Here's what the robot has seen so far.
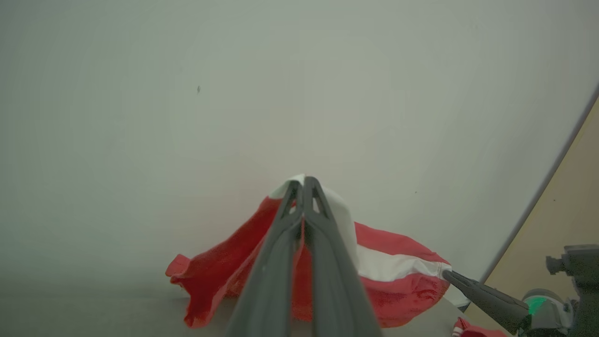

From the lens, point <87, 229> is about 31.3 cm away.
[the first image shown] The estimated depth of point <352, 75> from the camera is 40.8 cm.
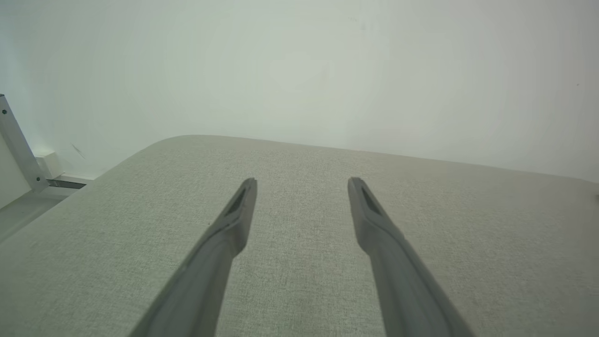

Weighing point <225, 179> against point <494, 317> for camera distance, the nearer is point <494, 317>.
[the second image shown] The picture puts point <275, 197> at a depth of 30.7 cm.
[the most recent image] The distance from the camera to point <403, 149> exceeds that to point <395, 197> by 33.6 cm.
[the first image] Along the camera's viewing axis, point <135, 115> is 30.5 cm out.
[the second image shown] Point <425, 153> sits 66.1 cm from the camera.
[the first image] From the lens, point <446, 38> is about 44.9 cm away.
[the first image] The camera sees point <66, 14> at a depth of 24.6 cm.
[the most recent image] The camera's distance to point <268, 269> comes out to 21.8 cm.
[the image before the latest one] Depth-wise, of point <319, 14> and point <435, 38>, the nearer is point <319, 14>.
